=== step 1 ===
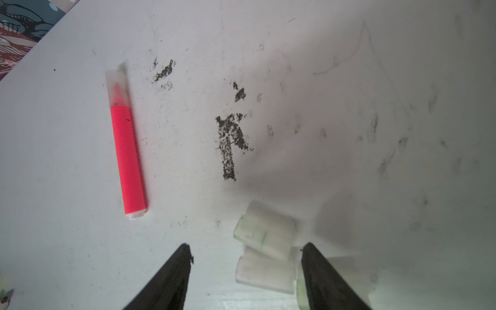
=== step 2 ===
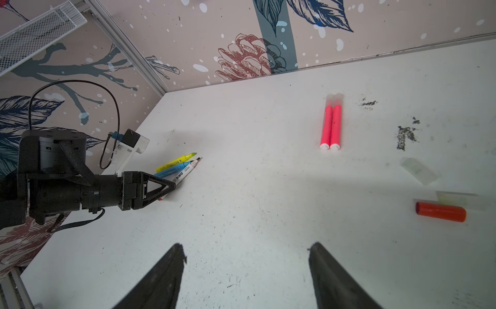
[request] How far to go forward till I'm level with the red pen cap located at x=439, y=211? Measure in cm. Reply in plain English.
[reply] That'd be 9.0 centimetres.
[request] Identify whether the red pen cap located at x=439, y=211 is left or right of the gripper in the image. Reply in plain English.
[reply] The red pen cap located at x=439, y=211? right.
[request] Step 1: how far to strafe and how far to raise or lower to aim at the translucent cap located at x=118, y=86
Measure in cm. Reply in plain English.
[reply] Needs 12.4 centimetres left and 6.5 centimetres up to point at the translucent cap located at x=118, y=86.
